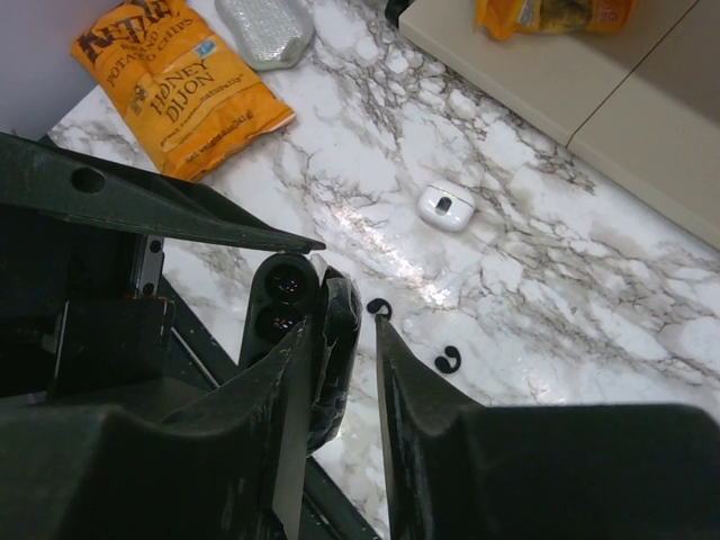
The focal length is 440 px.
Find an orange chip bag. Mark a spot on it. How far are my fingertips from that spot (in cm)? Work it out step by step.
Where the fingertips would meet: at (344, 330), depth: about 14.9 cm
Orange chip bag: at (181, 79), depth: about 49.9 cm
Ahead = object depth - fingertip depth = 49.9 - 14.9 = 35.0 cm
Right of the fingertips: about -20.1 cm
Down from the fingertips: about -24.0 cm
Straight-line distance = sqrt(ahead^2 + right^2 + down^2) = sqrt(35.0^2 + (-20.1)^2 + (-24.0)^2) = 47.0 cm
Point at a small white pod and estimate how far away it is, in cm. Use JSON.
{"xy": [447, 207], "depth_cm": 43.2}
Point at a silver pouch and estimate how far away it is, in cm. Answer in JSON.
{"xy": [264, 23], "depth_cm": 52.5}
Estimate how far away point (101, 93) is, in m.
0.569
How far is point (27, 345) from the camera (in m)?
0.168
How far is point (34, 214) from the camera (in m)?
0.151
